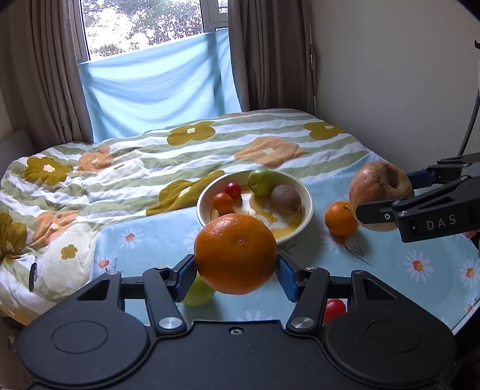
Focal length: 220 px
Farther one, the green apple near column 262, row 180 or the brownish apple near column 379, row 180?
The green apple

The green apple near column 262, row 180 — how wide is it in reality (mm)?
52 mm

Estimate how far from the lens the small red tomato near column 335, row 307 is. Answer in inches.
9.1 in

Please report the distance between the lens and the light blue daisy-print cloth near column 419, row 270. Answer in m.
0.264 m

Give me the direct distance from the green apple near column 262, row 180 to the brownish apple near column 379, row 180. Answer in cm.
24.7 cm

